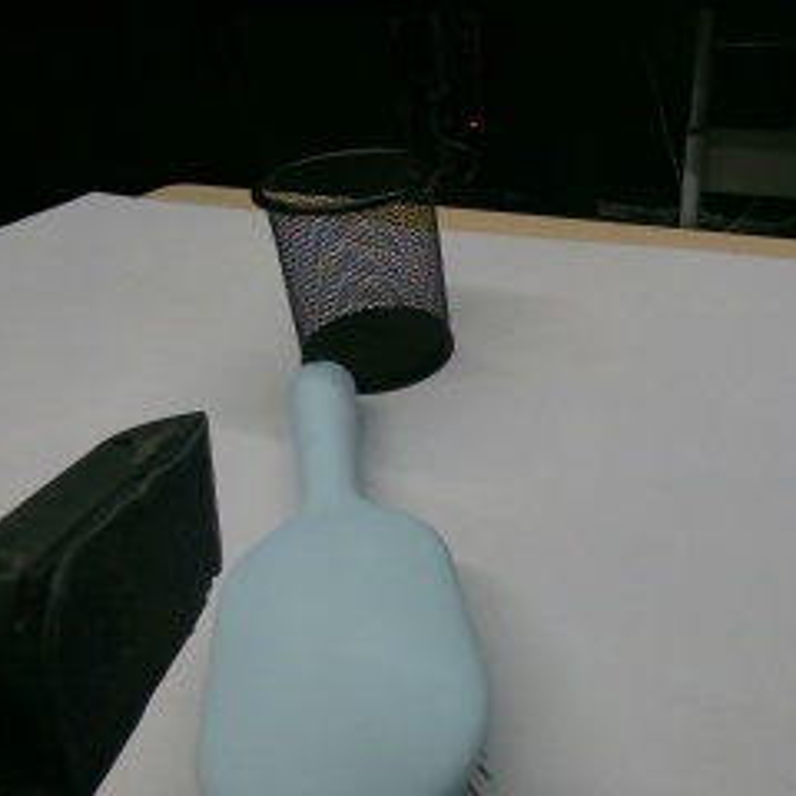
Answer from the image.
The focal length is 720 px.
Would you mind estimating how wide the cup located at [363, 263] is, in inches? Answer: Probably around 2.8 in.
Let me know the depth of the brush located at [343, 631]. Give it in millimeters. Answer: I'd estimate 196 mm.
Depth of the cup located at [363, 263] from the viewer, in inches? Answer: Approximately 12.8 in.
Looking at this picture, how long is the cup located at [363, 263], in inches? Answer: I'd put the cup located at [363, 263] at 4.9 in.
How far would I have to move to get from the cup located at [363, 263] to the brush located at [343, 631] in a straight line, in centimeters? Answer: roughly 17.9 cm
